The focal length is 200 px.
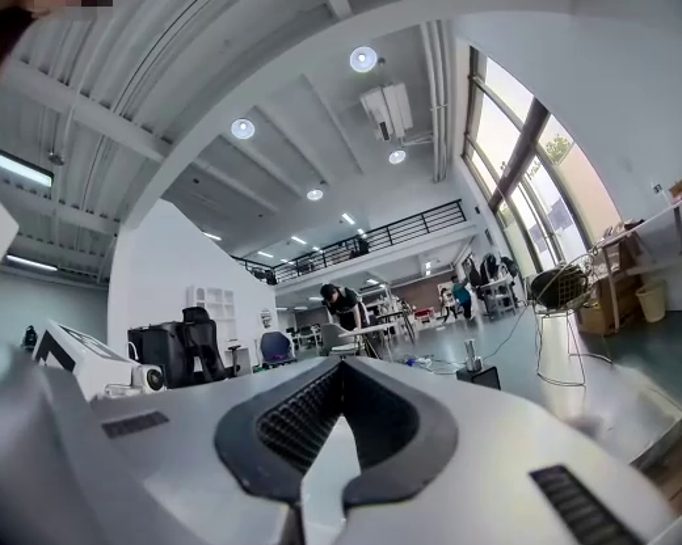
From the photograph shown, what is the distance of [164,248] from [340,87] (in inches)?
202.69

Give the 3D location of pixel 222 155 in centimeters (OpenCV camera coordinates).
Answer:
(-357.8, -346.2, 487.0)

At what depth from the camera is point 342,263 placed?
22.153ft

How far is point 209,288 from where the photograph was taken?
3682mm

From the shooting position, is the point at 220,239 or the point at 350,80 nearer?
the point at 350,80

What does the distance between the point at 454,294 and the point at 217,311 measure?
252.92 inches

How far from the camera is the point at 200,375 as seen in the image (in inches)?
64.88

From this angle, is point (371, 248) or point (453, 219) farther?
point (371, 248)

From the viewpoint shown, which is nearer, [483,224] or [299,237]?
[483,224]

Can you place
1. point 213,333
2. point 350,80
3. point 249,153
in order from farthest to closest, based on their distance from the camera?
point 249,153
point 350,80
point 213,333

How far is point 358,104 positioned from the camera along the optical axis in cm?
409.0

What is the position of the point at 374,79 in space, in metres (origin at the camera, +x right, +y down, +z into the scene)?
(0.764, -4.475, 3.404)

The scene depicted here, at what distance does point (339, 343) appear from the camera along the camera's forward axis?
2.06 m

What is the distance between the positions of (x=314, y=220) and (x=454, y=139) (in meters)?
5.56

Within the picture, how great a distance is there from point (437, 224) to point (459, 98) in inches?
143.93

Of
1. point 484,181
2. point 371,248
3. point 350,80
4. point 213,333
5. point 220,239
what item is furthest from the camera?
point 220,239

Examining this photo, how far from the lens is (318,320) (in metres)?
7.47

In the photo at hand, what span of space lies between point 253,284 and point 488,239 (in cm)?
642.6

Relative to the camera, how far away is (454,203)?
18.713ft

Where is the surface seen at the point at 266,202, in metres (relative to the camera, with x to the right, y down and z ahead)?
(-2.956, -2.759, 7.343)

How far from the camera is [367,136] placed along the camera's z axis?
5.19m

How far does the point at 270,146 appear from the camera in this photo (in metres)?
5.16

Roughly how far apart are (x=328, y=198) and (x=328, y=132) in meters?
2.67
